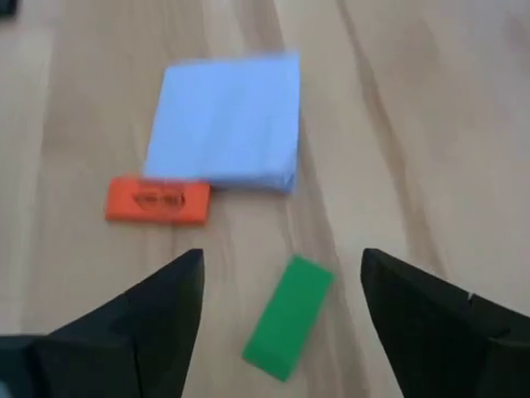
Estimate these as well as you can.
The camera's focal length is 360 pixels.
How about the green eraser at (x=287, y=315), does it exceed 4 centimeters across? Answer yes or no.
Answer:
no
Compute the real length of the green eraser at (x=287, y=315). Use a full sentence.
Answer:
The physical length of the green eraser at (x=287, y=315) comes to roughly 4.8 centimeters.
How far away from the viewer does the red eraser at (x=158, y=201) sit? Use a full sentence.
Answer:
The depth at the red eraser at (x=158, y=201) is 16.8 centimeters.
